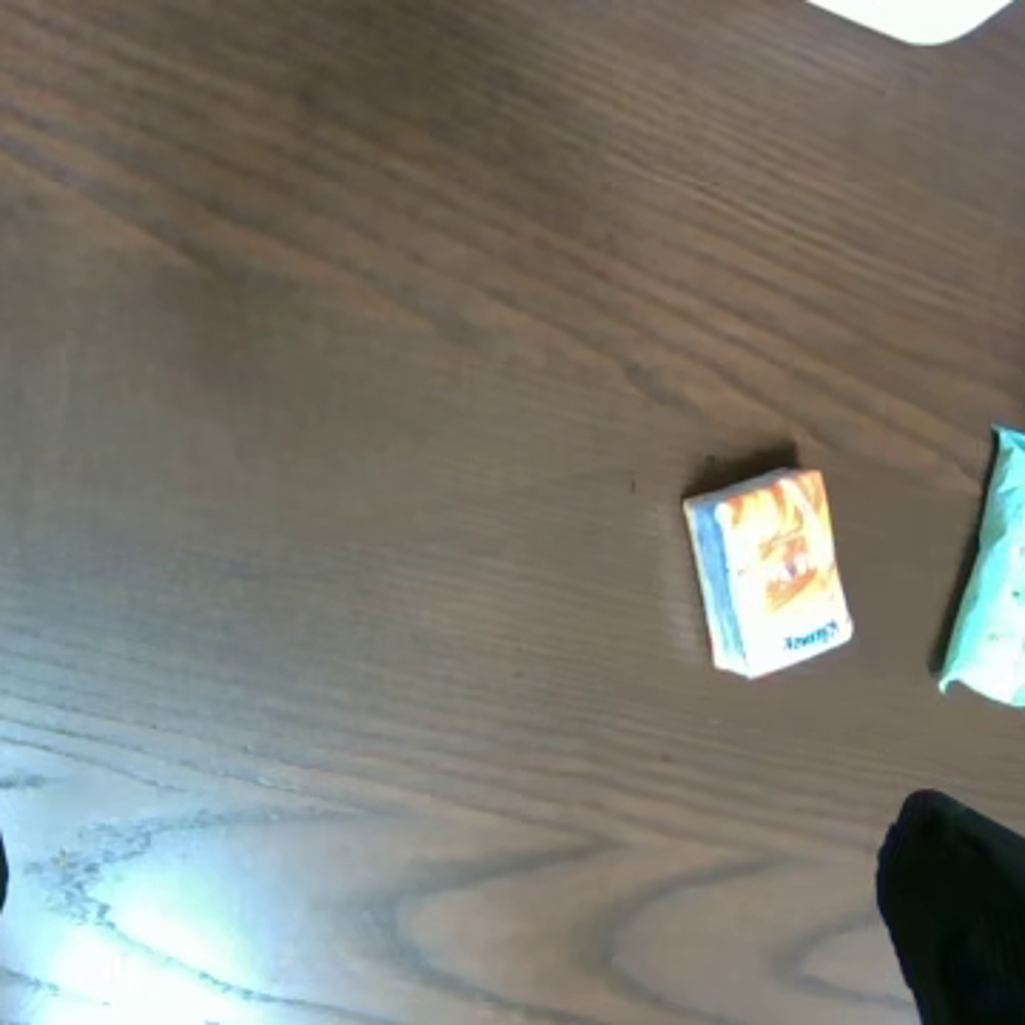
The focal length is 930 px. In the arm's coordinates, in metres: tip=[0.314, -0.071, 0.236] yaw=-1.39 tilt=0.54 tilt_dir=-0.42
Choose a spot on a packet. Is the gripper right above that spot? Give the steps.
Packet: pixel (761, 531)
Spot straight below the gripper: (211, 597)
Offset right in the picture ≈ 0.207 m
Offset up in the picture ≈ 0.024 m
Picture right, in the arm's axes = (cos(yaw), sin(yaw)) = (cos(-1.39), sin(-1.39)) = (0.180, -0.984)
Picture up, in the arm's axes = (-sin(yaw), cos(yaw)) = (0.984, 0.180)
Move = offset right × picture right + offset up × picture up = 0.207 × (0.180, -0.984) + 0.024 × (0.984, 0.180) = (0.061, -0.199) m
New position = tip + move = (0.314, -0.071) + (0.061, -0.199) = (0.375, -0.270) m
Distance to move = √(0.061² + (-0.199)²) = 0.208 m
Lined up (within 0.02 m)? 0.208 ≥ 0.02, so no
